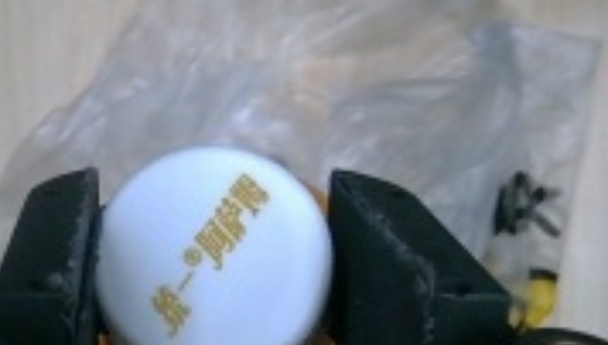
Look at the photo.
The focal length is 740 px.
Which object has the greater depth, pixel (592, 189) or pixel (268, 186)?

Pixel (592, 189)

So how far away from us is pixel (22, 46) in this picture in meters?

0.426 m

distance pixel (292, 240) and pixel (22, 46)
[meters]

0.382 m

Camera distance of pixel (93, 216) in meters?

0.095 m

Which one's further back, pixel (496, 73) or pixel (292, 240)?

Pixel (496, 73)

